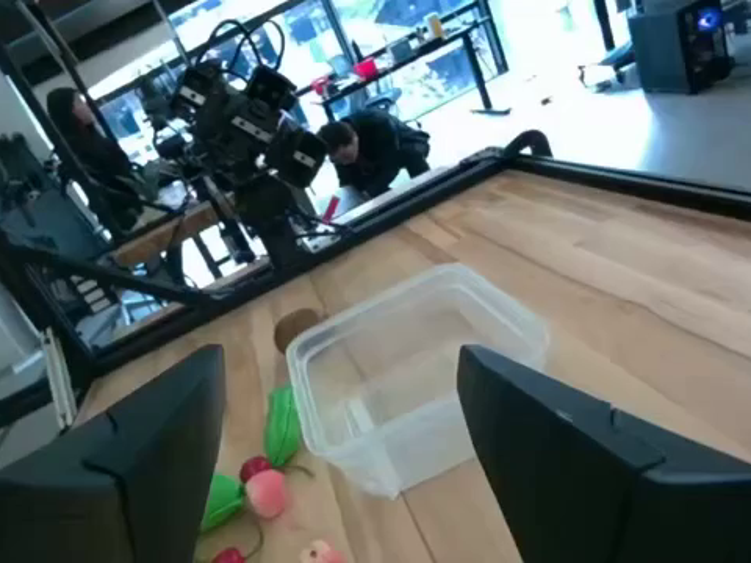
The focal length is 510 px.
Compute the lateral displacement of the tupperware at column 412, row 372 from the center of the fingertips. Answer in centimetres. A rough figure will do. It's 8 cm to the right.
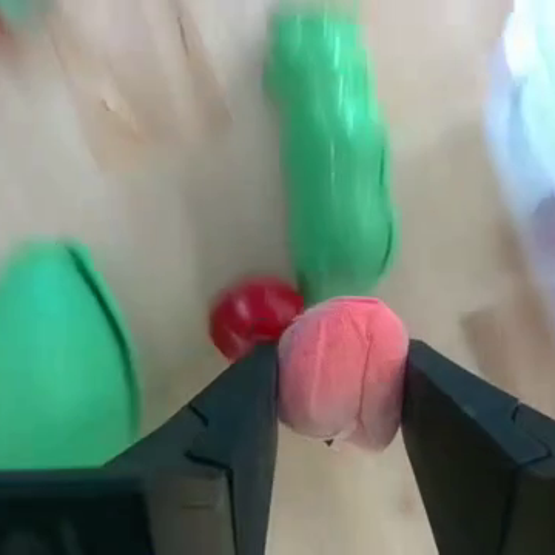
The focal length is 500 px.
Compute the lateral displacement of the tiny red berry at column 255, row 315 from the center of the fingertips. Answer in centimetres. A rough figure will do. It's 2 cm to the left.
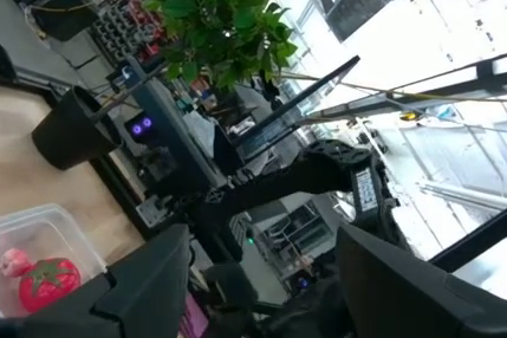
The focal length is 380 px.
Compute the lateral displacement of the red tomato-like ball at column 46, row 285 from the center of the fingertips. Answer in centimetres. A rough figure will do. It's 18 cm to the left.
